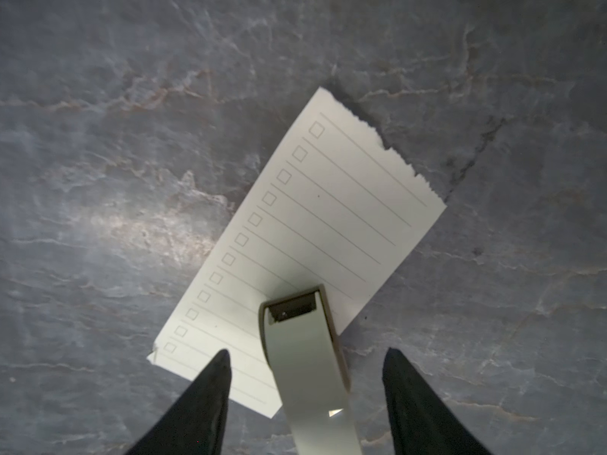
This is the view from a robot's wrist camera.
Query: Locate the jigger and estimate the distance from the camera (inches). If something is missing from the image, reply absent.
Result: absent
